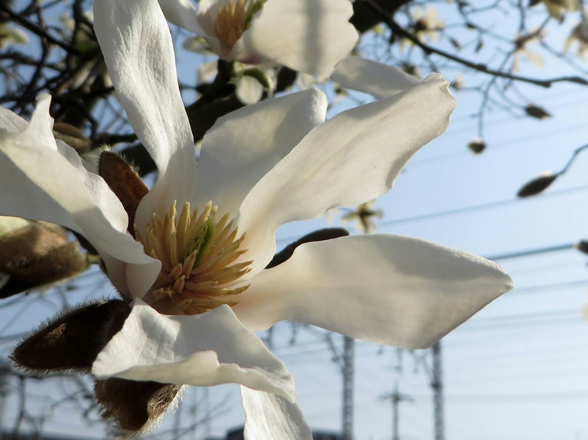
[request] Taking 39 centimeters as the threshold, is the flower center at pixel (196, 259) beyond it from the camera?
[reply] No
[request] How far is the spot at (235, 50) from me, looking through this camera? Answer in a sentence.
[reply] The distance from the camera to the spot at (235, 50) is 20.6 centimeters.
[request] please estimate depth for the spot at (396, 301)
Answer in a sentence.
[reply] The camera is separated from the spot at (396, 301) by 18.5 centimeters.
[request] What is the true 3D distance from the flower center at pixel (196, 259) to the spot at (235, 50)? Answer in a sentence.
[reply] Measured in 3D, the distance from the flower center at pixel (196, 259) to the spot at (235, 50) is 4.7 centimeters.
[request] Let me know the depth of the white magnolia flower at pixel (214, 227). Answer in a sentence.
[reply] The z-distance from the camera to the white magnolia flower at pixel (214, 227) is 18.8 centimeters.
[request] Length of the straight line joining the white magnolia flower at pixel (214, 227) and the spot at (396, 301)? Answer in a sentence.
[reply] Taking depth into account, the white magnolia flower at pixel (214, 227) and the spot at (396, 301) are 3.8 centimeters apart.
